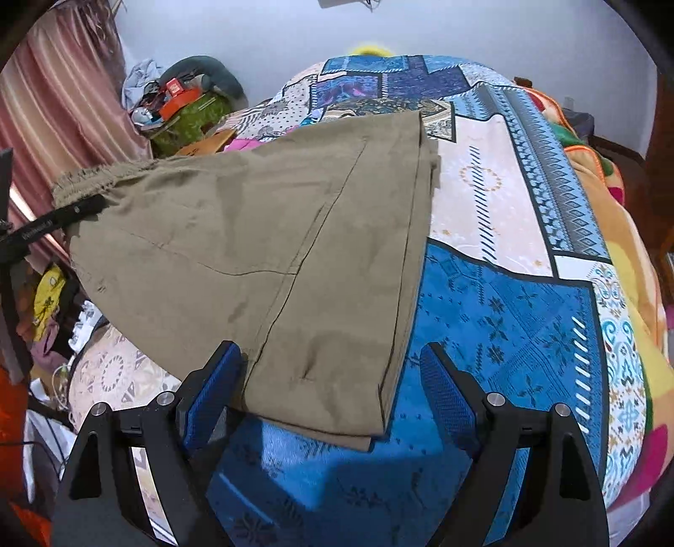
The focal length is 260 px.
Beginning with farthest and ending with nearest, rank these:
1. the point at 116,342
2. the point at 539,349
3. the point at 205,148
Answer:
the point at 205,148
the point at 116,342
the point at 539,349

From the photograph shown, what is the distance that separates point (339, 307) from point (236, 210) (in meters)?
0.12

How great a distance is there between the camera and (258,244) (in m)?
0.17

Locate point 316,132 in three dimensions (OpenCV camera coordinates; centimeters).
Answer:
(-1.4, -16.2, 25.6)

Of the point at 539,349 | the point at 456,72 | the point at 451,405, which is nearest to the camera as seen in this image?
the point at 451,405

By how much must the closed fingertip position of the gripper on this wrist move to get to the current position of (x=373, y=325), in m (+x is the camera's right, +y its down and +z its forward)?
(0.021, -0.013, 0.002)

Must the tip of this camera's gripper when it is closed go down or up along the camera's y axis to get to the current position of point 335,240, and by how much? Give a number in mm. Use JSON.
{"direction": "up", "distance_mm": 62}

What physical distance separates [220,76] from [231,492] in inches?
73.81

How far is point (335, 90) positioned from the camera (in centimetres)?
54.9

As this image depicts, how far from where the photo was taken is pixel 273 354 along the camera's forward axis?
120mm

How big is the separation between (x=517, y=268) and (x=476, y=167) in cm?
16.3

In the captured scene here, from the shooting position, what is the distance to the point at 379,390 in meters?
0.11

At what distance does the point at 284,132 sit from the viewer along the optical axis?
1.852 ft

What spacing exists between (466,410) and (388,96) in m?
0.64

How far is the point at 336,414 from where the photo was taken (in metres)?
0.10

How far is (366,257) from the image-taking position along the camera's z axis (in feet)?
0.52

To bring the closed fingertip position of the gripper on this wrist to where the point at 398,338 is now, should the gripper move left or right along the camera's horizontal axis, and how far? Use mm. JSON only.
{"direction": "right", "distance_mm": 34}

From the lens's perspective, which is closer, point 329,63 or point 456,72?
point 456,72

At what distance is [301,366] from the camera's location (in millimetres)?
117

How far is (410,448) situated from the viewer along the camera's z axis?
0.10 meters

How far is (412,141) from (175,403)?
0.28 m

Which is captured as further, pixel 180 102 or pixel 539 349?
pixel 180 102

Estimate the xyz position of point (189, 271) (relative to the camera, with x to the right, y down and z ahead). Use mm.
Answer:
(-96, -6, 161)

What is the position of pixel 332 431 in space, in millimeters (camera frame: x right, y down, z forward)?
(1, 65, 99)

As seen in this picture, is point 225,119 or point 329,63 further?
point 225,119

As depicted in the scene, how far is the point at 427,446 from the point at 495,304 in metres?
0.11

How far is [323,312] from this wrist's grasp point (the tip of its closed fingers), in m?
0.02
